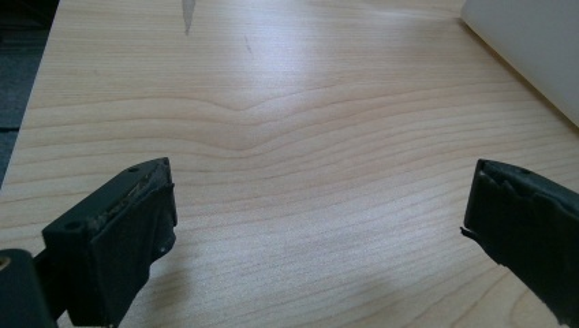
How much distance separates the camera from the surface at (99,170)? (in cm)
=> 15.6
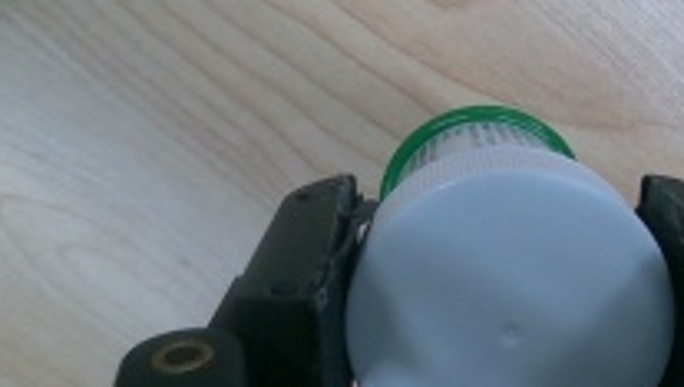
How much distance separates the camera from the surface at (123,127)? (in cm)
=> 20.1
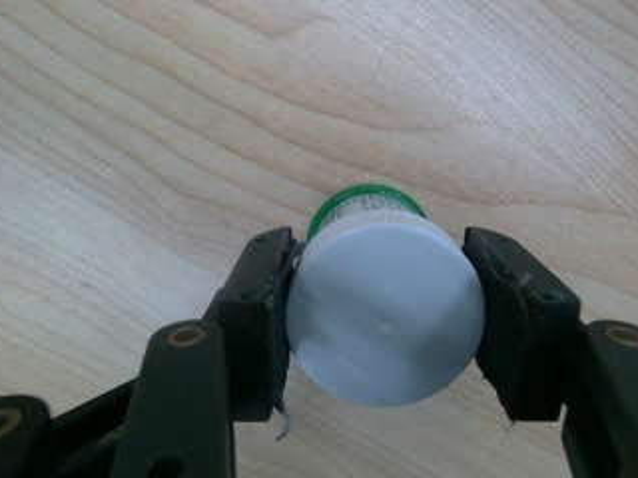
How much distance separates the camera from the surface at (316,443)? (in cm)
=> 15.8
